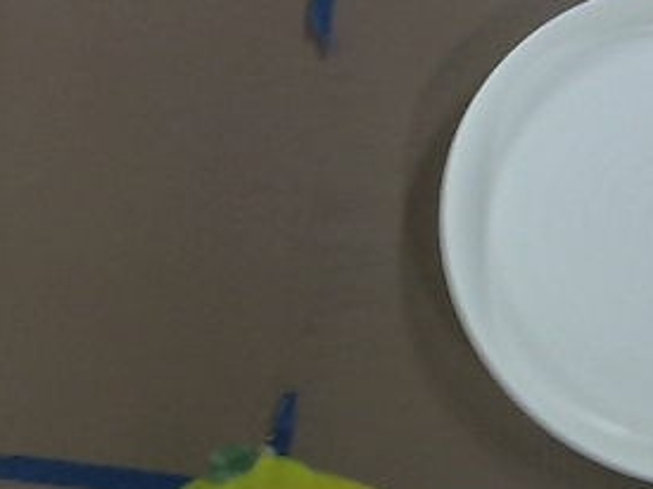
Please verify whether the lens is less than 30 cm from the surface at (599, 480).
No

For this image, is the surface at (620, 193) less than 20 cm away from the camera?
No

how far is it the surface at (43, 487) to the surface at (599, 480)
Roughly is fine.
21 cm

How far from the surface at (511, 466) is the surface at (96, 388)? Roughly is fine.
16 cm

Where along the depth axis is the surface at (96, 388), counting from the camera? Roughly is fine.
41 cm

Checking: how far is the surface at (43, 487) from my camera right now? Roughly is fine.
41 cm

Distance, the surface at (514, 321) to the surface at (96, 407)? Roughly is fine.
16 cm

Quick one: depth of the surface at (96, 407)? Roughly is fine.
41 cm

